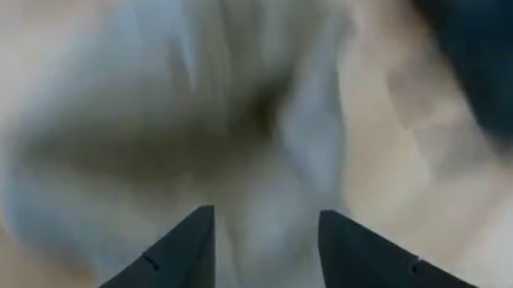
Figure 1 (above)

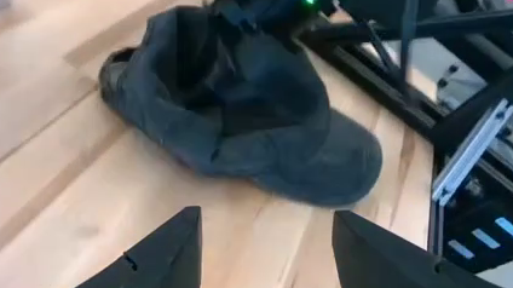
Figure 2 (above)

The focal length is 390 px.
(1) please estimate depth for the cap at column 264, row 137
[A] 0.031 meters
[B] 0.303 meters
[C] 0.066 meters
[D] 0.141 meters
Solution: B
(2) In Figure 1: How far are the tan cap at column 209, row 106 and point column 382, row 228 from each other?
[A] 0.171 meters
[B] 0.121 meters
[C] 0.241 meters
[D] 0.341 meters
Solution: A
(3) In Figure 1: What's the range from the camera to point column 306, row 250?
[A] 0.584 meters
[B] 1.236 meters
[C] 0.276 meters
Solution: C
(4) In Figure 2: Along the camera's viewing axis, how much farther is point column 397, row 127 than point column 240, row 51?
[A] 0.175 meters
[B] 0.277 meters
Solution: B
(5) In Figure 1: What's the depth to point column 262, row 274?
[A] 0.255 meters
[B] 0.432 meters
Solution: A
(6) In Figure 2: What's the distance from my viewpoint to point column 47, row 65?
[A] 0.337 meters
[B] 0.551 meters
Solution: A
